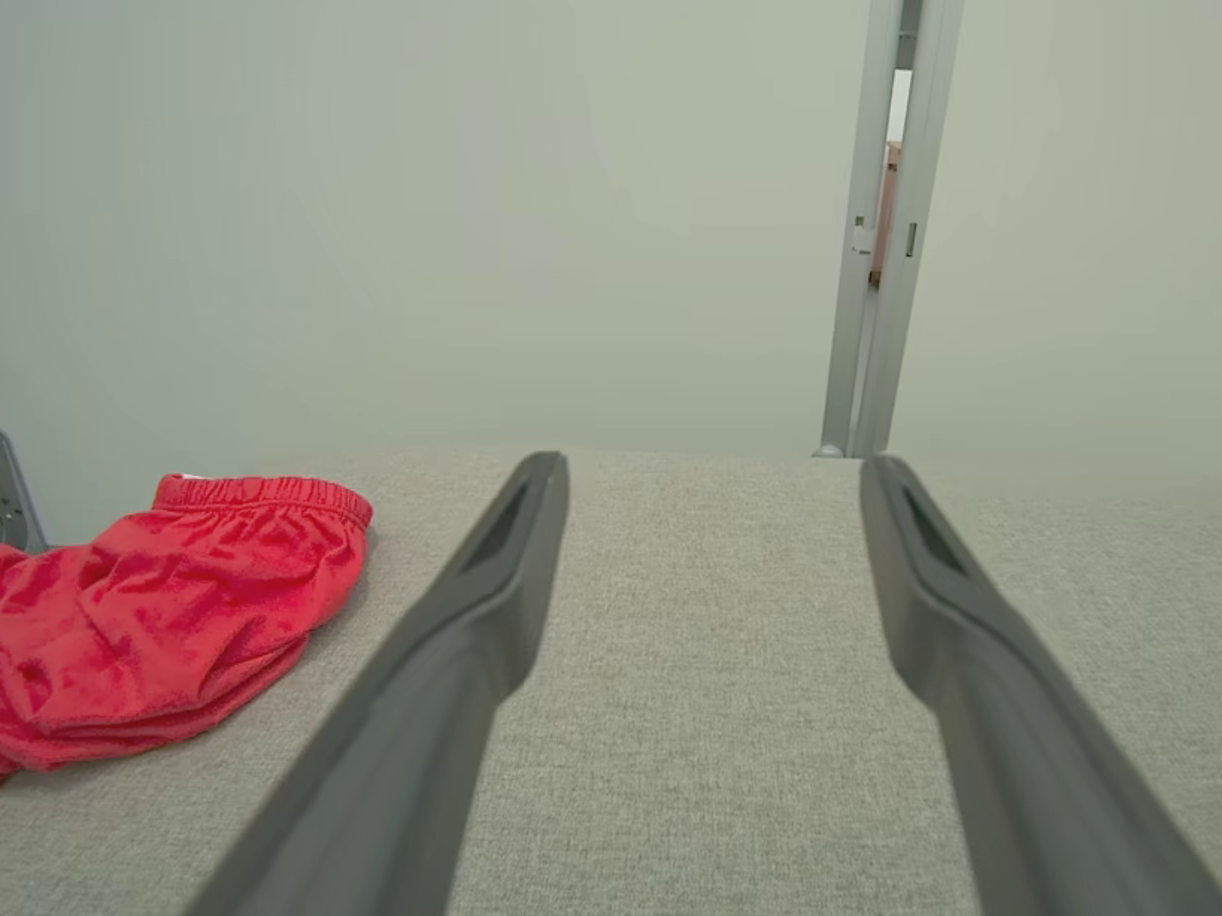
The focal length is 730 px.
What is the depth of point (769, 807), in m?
0.255
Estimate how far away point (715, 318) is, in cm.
80.6
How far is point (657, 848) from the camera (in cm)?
24.1
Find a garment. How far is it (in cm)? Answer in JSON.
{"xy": [84, 651], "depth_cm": 27.4}
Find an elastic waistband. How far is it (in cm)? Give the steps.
Location: (190, 494)
Endpoints: (158, 486), (371, 505)
Apparent size = √((371 − 158)² + (505 − 486)²) = 214 px
Real size ≈ 10.7 cm
Distance from the camera = focal length × real size / apparent size = 730 × 10.7 / 214 = 36.5 cm
